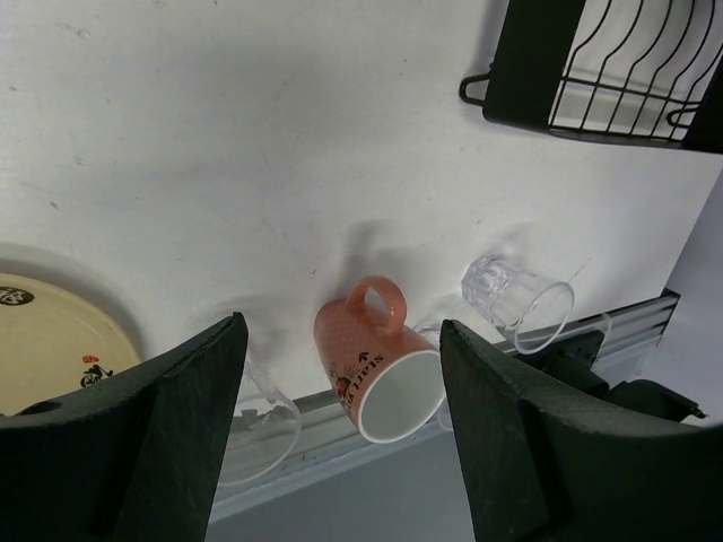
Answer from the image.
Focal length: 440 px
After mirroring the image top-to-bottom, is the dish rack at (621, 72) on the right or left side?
Right.
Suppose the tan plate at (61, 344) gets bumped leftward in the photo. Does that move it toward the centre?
No.
